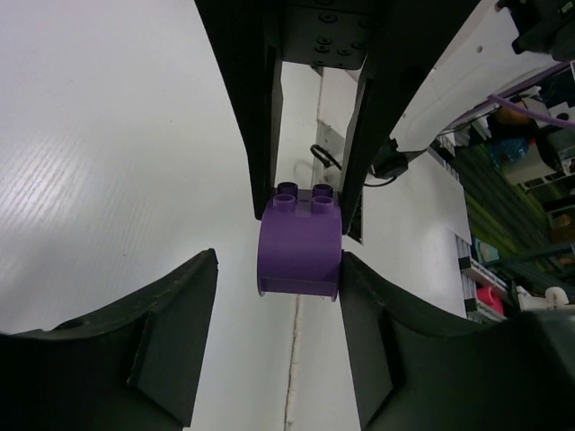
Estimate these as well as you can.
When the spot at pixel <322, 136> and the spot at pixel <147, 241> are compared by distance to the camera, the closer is the spot at pixel <147, 241>.
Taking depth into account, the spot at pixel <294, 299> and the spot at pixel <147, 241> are 20.5 cm apart.
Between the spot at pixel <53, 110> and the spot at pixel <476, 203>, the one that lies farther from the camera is the spot at pixel <476, 203>.
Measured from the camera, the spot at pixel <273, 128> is 14.2 cm away.
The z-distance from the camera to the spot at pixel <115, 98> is 38.7 cm.
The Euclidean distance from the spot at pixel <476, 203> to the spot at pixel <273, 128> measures 398.1 cm.
